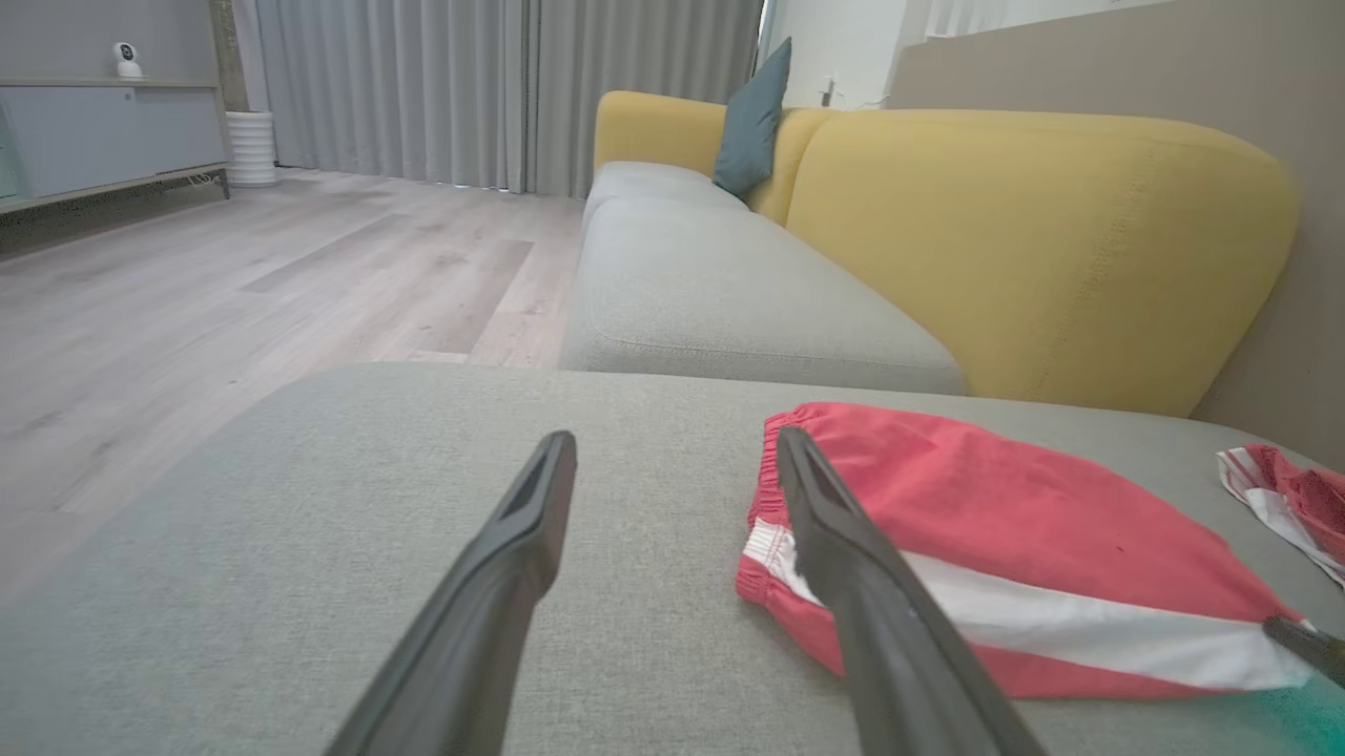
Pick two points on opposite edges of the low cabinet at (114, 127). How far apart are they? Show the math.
Actual size ~ 37.0 cm
Opposite edges: (114, 81), (114, 188)
Size in the image = 188 - 81 = 107 px
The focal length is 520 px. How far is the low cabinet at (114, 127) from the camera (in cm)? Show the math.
Depth = focal length * actual size / size in the image = 520 * 37.0 / 107 = 179.8 cm
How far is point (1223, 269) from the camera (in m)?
0.591
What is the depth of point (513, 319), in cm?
149.8
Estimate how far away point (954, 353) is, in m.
0.795
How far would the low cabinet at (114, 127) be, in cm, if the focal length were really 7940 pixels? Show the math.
Depth = focal length * actual size / size in the image = 7940 * 37.0 / 107 = 2745.6 cm
